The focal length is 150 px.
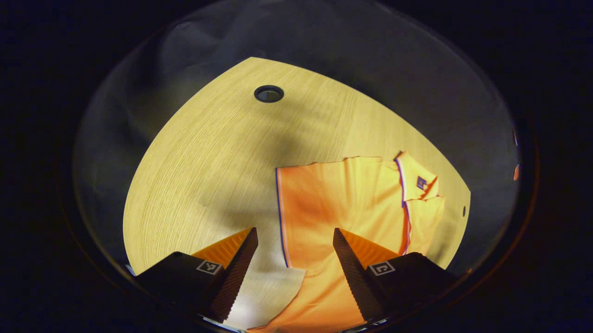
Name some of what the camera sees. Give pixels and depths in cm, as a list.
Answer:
- shirt (352,203): 21.2 cm
- table (204,157): 19.2 cm

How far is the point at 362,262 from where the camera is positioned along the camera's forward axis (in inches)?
3.08

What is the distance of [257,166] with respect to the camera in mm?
205

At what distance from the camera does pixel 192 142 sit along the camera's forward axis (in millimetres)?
194

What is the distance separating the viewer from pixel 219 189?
0.604 feet

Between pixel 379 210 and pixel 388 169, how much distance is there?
9.1 cm

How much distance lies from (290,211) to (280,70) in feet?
1.149

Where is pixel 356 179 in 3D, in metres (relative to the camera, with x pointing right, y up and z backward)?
(0.097, -0.017, -0.225)

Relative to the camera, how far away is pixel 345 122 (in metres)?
0.256

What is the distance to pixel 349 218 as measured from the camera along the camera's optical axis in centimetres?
20.5

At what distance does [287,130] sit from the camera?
0.750ft

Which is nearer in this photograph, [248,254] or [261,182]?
[248,254]

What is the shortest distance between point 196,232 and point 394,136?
1.399 feet

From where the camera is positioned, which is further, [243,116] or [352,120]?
[352,120]

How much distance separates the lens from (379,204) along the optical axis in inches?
8.64

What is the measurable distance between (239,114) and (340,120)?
7.18 inches

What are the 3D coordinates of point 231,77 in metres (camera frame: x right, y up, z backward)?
(-0.150, 0.240, -0.249)

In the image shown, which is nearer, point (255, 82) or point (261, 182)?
point (261, 182)
